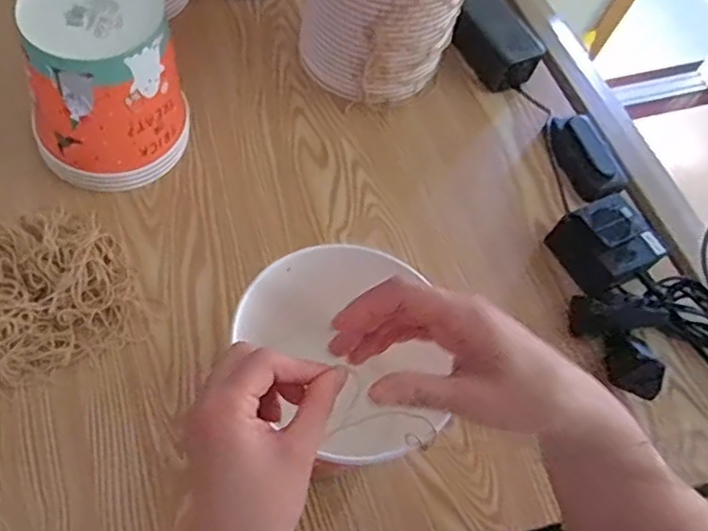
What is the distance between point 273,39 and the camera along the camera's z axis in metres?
0.78

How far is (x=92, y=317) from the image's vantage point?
535 mm

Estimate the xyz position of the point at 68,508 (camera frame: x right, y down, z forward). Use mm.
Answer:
(-229, 196, 462)

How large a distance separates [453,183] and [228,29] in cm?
33.1

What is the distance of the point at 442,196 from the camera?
0.71 metres

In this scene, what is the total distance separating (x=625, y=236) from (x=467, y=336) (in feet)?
1.25

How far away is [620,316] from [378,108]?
335 millimetres

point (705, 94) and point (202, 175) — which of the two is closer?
point (202, 175)

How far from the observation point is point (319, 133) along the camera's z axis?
711 millimetres

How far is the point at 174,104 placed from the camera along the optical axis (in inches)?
23.64

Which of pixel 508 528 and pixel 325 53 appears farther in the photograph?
pixel 325 53

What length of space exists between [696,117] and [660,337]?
165.6 cm

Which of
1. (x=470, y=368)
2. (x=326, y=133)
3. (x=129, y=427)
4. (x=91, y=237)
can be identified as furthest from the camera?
(x=326, y=133)

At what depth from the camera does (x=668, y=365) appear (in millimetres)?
647

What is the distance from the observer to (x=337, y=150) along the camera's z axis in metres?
0.70

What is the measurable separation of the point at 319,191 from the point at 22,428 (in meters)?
0.38

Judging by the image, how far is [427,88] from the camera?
767 mm

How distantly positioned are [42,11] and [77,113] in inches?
3.53

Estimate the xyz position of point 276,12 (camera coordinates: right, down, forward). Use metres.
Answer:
(-0.102, -0.319, 0.798)

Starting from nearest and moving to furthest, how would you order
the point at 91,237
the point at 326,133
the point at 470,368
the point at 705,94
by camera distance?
the point at 470,368 → the point at 91,237 → the point at 326,133 → the point at 705,94

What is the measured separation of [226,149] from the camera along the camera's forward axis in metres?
0.67

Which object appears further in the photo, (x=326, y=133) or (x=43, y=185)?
(x=326, y=133)

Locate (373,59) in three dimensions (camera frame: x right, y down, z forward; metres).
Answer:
(0.016, -0.219, 0.693)
